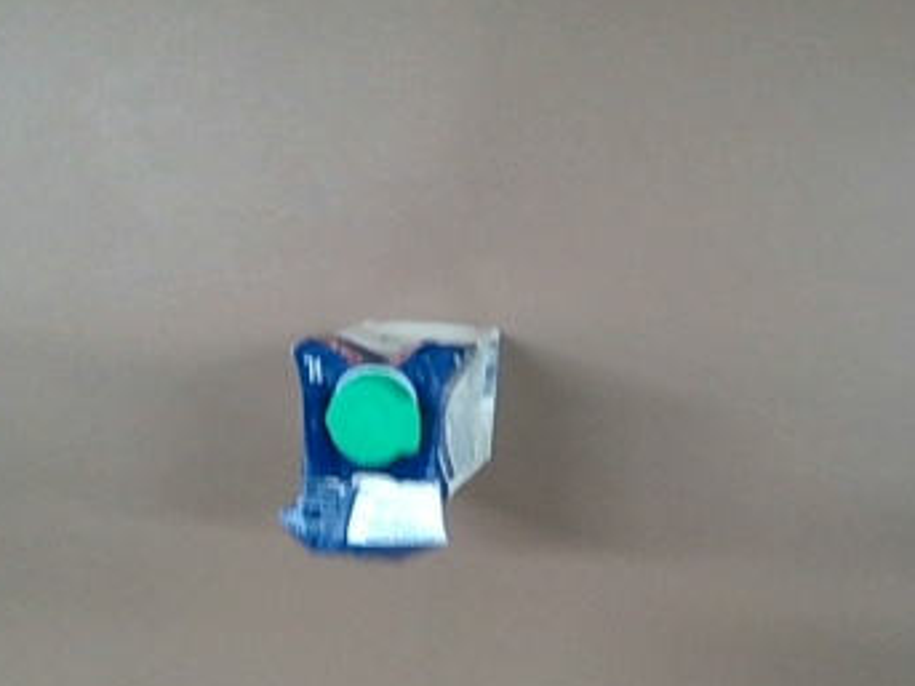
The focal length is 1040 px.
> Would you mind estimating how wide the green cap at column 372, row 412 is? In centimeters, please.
Roughly 3.4 centimeters.
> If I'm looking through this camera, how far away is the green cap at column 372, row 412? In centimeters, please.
36.6 centimeters, roughly.
